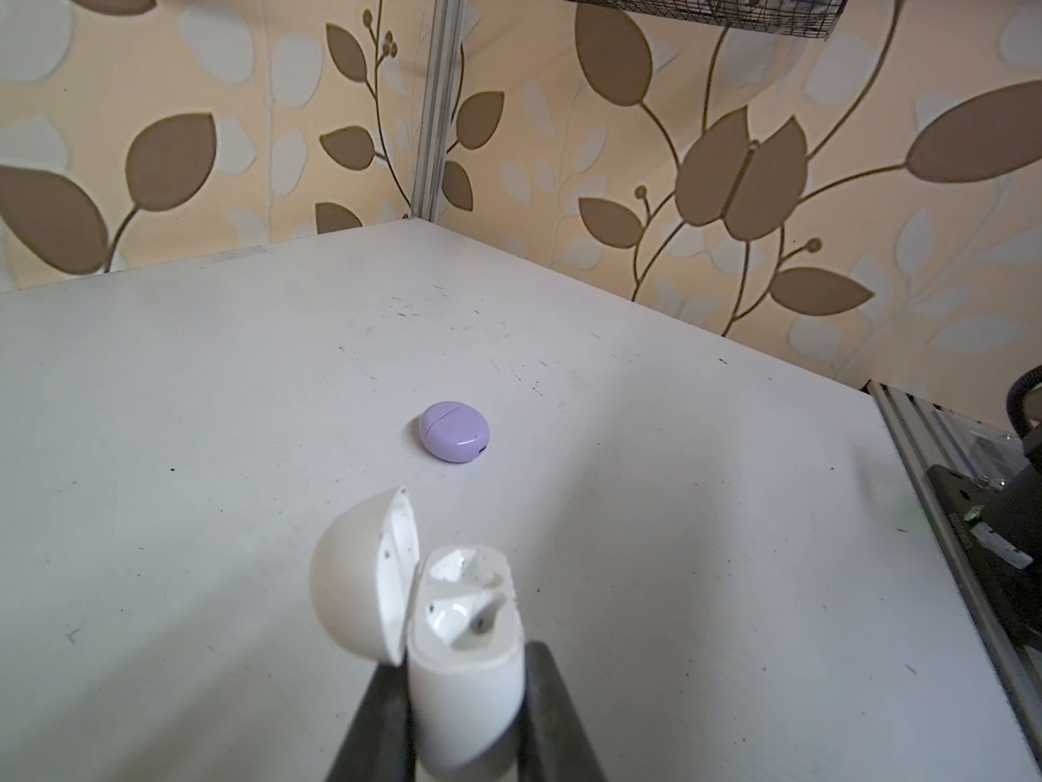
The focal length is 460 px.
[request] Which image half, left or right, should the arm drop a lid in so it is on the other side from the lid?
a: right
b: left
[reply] a
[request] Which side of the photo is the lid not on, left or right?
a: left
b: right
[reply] b
